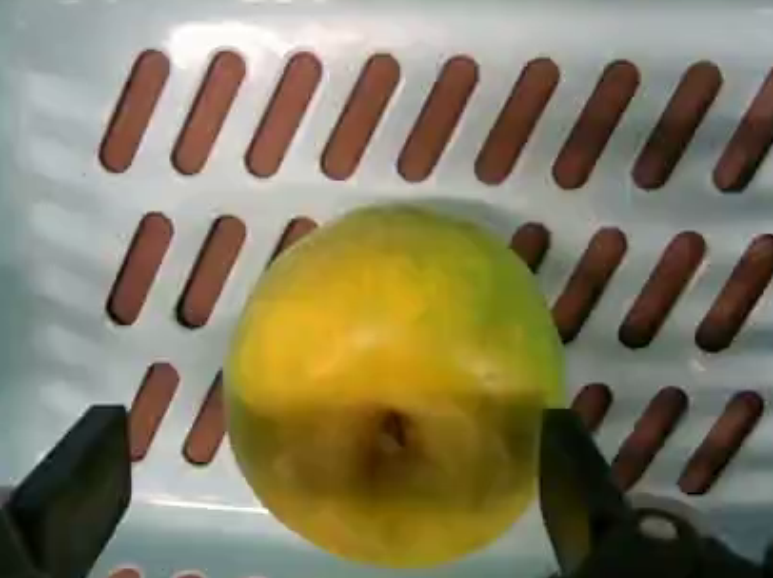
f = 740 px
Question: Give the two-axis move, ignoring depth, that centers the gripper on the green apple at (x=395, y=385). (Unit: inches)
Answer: right 0.5 inches, up 0.4 inches

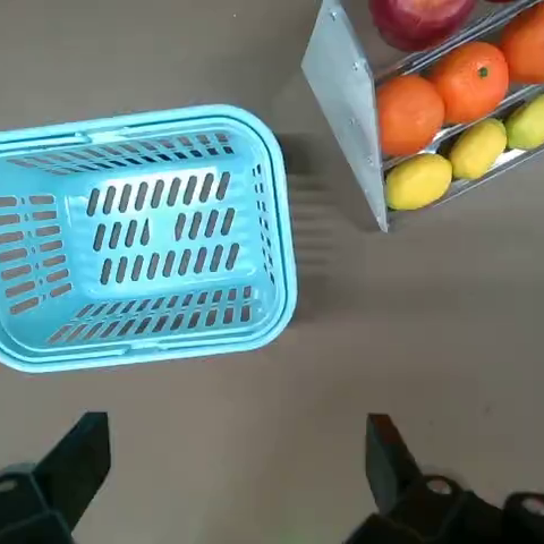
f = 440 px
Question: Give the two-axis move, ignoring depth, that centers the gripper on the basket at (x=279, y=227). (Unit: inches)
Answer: right 0.7 inches, up 2.6 inches

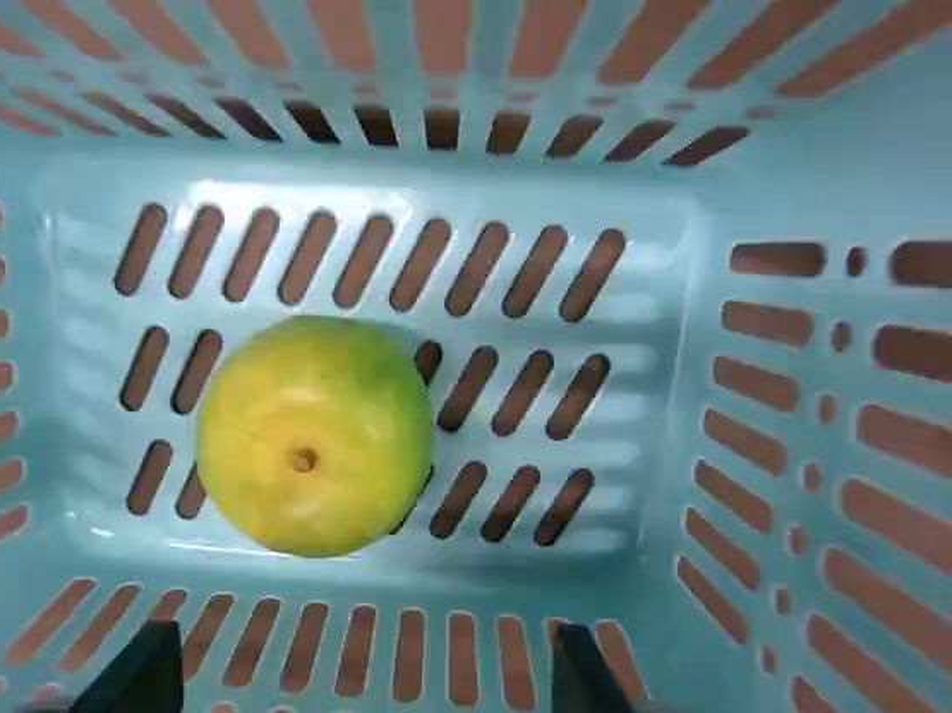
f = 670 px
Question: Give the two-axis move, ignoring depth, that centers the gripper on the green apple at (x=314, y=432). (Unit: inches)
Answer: left 0.8 inches, up 1.6 inches

